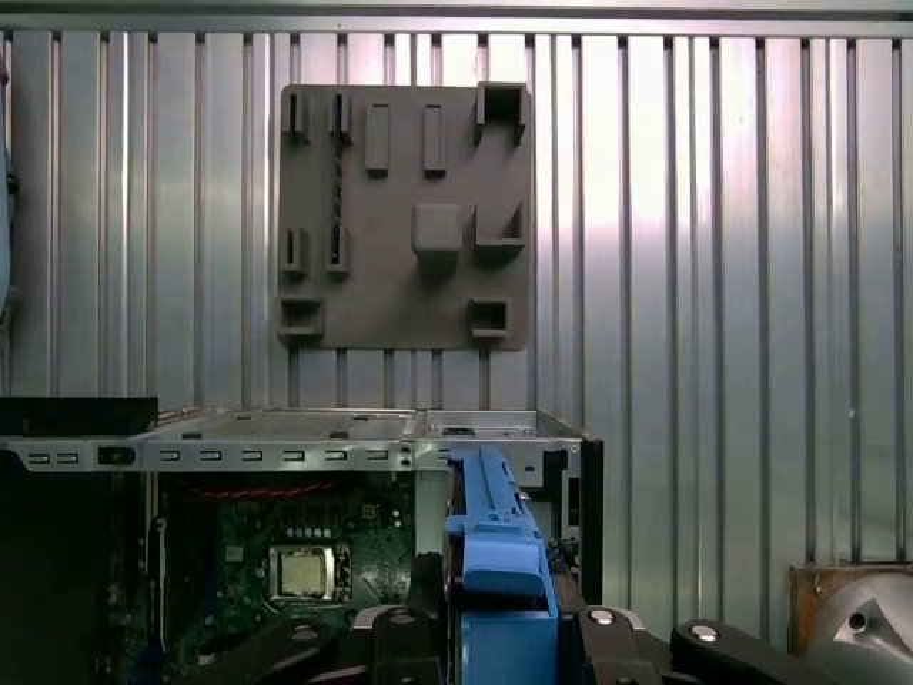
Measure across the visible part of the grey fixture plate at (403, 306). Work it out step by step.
Physical size: about 21.5 cm
Opposite edges: (405, 349), (407, 86)
Size in the image = sqrt((407 - 405)^2 + (349 - 86)^2) = 263 px
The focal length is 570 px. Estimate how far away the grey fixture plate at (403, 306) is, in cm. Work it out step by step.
Depth = focal length * physical size / size in the image = 570 * 21.5 / 263 = 46.6 cm
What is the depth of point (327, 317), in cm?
45.9
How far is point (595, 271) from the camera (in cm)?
47.4
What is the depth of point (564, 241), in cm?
47.3
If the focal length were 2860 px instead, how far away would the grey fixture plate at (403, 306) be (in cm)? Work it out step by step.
Depth = focal length * physical size / size in the image = 2860 * 21.5 / 263 = 233.8 cm
